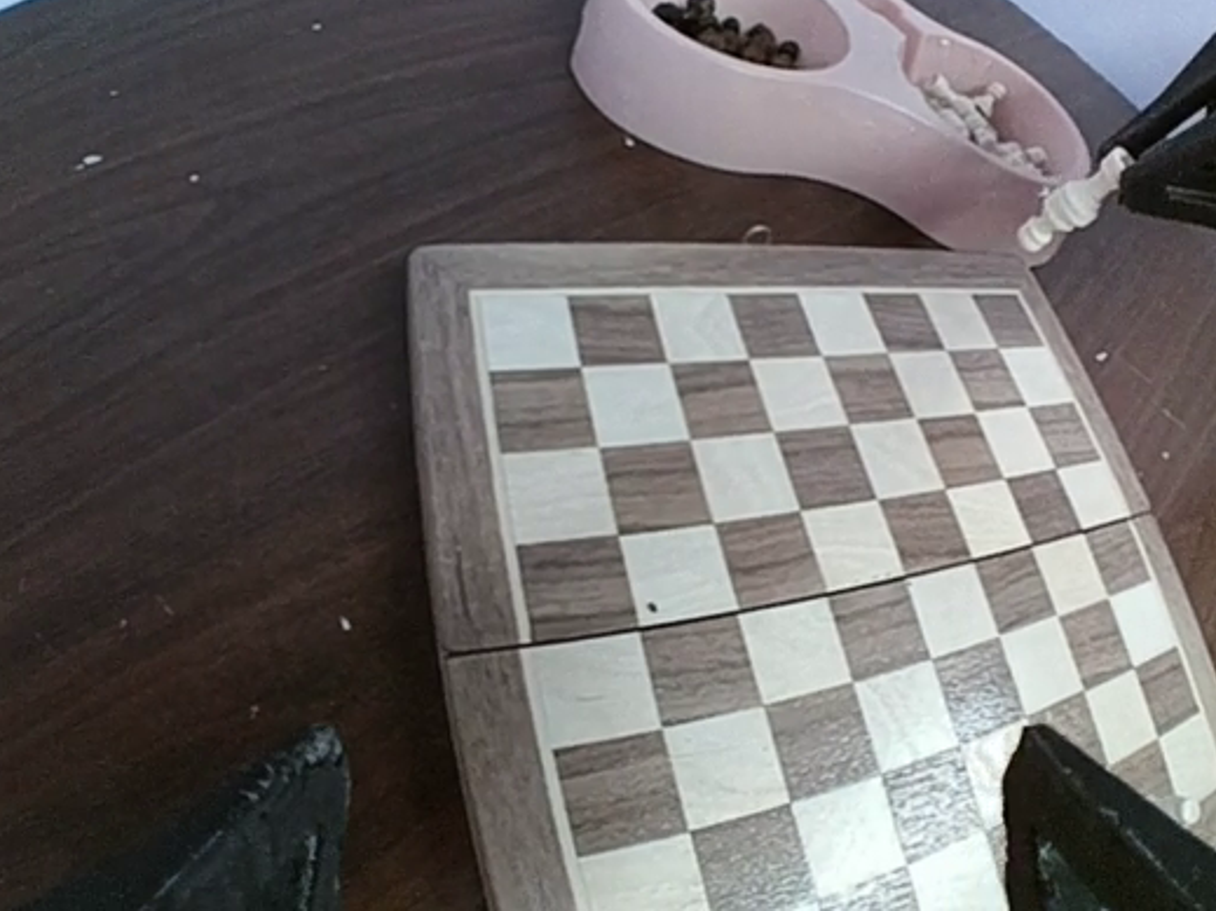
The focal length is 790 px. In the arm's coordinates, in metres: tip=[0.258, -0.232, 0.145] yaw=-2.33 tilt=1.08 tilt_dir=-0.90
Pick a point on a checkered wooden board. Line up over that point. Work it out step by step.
Checkered wooden board: at (793, 525)
Spot straight below the gripper: (565, 826)
Gap right in the picture: about 0.066 m
Gap up in the picture: about 0.096 m
Picture right, in the arm's axes = (cos(yaw), sin(yaw)) = (cos(-2.33), sin(-2.33)) = (-0.688, -0.725)
Picture up, in the arm's axes = (-sin(yaw), cos(yaw)) = (0.725, -0.688)
Move = gap right * picture right + gap up * picture up = 0.066 * (-0.688, -0.725) + 0.096 * (0.725, -0.688) = (0.024, -0.114) m
Target = tip + move = (0.258, -0.232) + (0.024, -0.114) = (0.282, -0.346) m
Length of the move = sqrt(0.024^2 + (-0.114)^2) = 0.116 m
Already lined up (within 0.02 m)? 0.116 >= 0.02, so no
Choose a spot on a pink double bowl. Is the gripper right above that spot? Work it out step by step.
Pink double bowl: at (844, 120)
Spot straight below the gripper: (565, 826)
Gap right in the picture: about 0.106 m
Gap up in the picture: about 0.305 m
Picture right, in the arm's axes = (cos(yaw), sin(yaw)) = (cos(-2.33), sin(-2.33)) = (-0.688, -0.725)
Picture up, in the arm's axes = (-sin(yaw), cos(yaw)) = (0.725, -0.688)
Move = gap right * picture right + gap up * picture up = 0.106 * (-0.688, -0.725) + 0.305 * (0.725, -0.688) = (0.148, -0.287) m
Target = tip + move = (0.258, -0.232) + (0.148, -0.287) = (0.406, -0.519) m
Length of the move = sqrt(0.148^2 + (-0.287)^2) = 0.323 m
Lined up (within 0.02 m)? 0.323 >= 0.02, so no
